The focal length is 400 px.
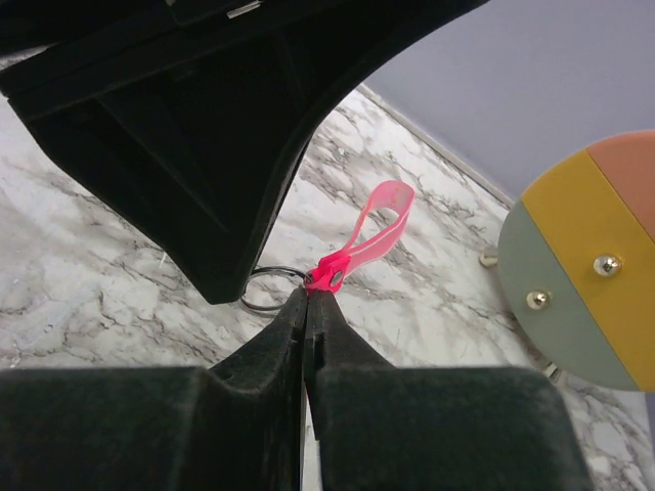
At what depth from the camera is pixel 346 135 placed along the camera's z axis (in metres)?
0.526

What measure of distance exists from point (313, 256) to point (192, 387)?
36.2 centimetres

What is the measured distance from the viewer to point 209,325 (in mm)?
312

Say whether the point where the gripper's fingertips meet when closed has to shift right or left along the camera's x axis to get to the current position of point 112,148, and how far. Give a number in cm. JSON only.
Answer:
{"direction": "left", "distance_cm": 4.8}

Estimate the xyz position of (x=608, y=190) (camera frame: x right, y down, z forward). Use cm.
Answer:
(26.1, -5.3, 37.3)

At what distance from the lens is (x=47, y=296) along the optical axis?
10.69 inches

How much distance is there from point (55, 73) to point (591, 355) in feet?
1.523

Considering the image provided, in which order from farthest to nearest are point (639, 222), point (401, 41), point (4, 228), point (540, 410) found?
point (639, 222)
point (4, 228)
point (401, 41)
point (540, 410)

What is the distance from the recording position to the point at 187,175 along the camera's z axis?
0.102m

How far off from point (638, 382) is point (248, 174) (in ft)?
1.386

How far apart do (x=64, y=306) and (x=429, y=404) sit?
0.307 metres

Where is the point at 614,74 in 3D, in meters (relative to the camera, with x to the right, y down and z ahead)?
(0.355, -0.216, 0.496)

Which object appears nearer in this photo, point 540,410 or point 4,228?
point 540,410

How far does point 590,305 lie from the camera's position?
1.274ft

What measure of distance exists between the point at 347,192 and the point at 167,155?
37.8 centimetres

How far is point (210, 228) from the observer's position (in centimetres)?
11.9

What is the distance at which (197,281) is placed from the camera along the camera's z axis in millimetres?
132

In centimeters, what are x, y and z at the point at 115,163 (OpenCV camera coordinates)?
(-5.5, -2.2, 10.3)

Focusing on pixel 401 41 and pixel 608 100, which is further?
pixel 608 100

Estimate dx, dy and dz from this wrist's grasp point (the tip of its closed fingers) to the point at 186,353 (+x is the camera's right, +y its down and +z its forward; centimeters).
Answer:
(-9.8, 5.9, 14.5)

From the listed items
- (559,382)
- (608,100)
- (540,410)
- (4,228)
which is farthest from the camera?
(608,100)

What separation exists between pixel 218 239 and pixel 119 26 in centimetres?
6.2

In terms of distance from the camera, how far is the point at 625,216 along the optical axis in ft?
1.186

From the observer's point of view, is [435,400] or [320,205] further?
[320,205]

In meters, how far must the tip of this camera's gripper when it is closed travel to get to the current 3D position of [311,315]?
0.036

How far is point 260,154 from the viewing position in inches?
3.89

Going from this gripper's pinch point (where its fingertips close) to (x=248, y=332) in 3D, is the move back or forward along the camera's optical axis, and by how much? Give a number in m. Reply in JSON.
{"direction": "forward", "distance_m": 0.175}
